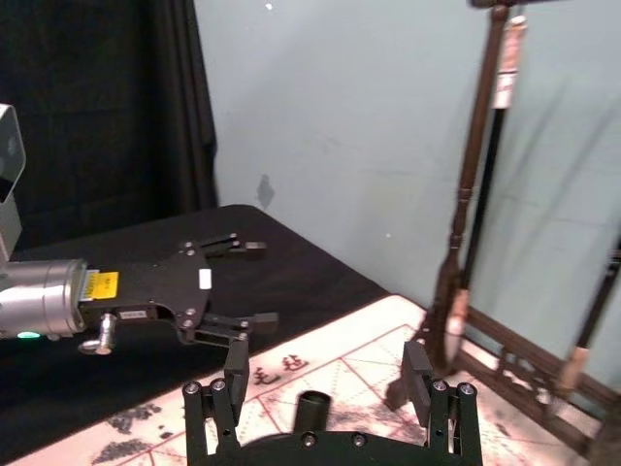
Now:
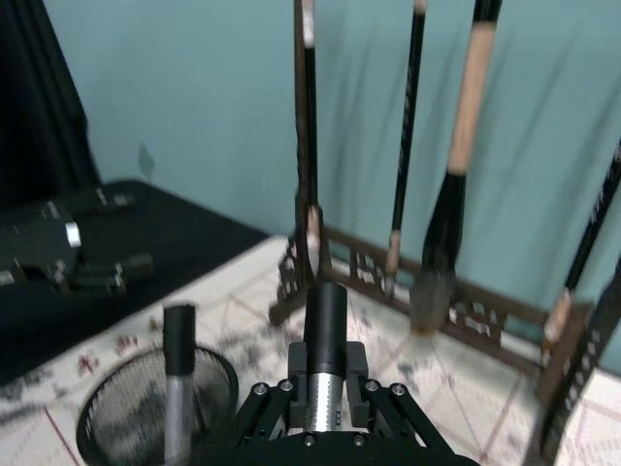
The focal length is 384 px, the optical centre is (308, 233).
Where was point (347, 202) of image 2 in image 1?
[489, 275]
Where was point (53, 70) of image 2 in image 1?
[198, 100]
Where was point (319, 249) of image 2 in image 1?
[461, 335]
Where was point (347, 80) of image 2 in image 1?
[514, 140]
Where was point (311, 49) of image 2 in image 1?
[502, 113]
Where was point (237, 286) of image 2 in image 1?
[350, 350]
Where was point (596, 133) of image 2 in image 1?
out of view
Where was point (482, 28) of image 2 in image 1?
out of view
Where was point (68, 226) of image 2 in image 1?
[202, 273]
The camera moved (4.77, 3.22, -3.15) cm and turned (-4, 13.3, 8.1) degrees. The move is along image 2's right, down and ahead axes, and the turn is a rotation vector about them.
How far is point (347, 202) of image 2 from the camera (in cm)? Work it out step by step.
In image 1: (489, 275)
Lens distortion: small
Corrected for the turn = (489, 275) rotated by (4, -13.3, -8.1) degrees = (391, 228)
Parallax in x = 391 - 347 = 44 px
Pixels from centre = 391 - 308 = 83 px
Depth = (focal length * move right - pixels from centre * move ahead) / parallax = (384 * 4.77 - 83 * (-3.15)) / 44 = (1831.68 - (-261.45)) / 44 = 2093.13 / 44 = 47.6 cm
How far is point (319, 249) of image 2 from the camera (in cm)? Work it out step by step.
In image 1: (461, 335)
Lens distortion: small
Corrected for the turn = (461, 335) rotated by (4, -13.3, -8.1) degrees = (374, 287)
Parallax in x = 374 - 319 = 55 px
Pixels from centre = 374 - 308 = 66 px
Depth = (focal length * move right - pixels from centre * move ahead) / parallax = (384 * 4.77 - 66 * (-3.15)) / 55 = (1831.68 - (-207.9)) / 55 = 2039.58 / 55 = 37.1 cm
